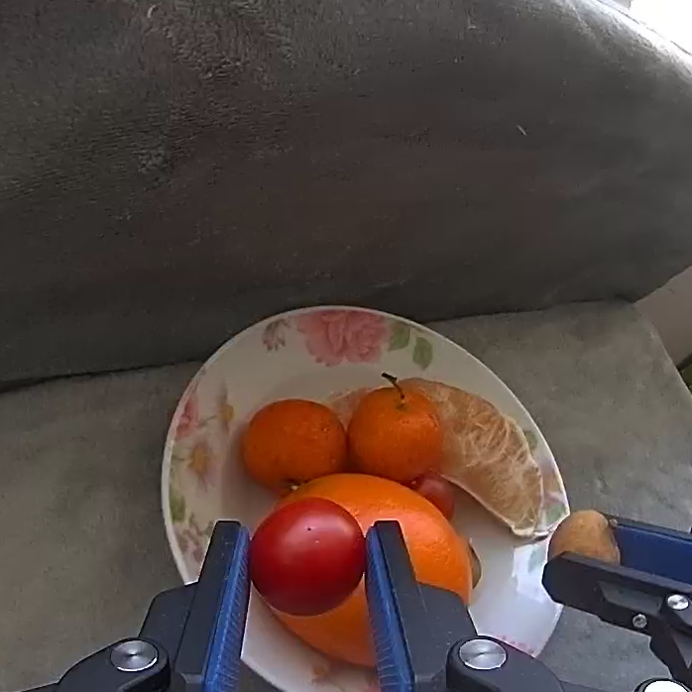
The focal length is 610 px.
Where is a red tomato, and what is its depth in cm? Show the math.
Pixel: (305, 553)
Opposite edges: (307, 498), (307, 615)
Apparent size = 615 - 498 = 117 px
Physical size ≈ 2.3 cm
Depth = focal length · physical size / apparent size = 610 · 2.3 / 117 = 12.0 cm
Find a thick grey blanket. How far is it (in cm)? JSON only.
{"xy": [41, 114], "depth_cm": 12.6}
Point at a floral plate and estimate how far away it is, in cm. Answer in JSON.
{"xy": [321, 352], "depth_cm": 27.0}
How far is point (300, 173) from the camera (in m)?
0.20
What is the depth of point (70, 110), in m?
0.13
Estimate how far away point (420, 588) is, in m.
0.10
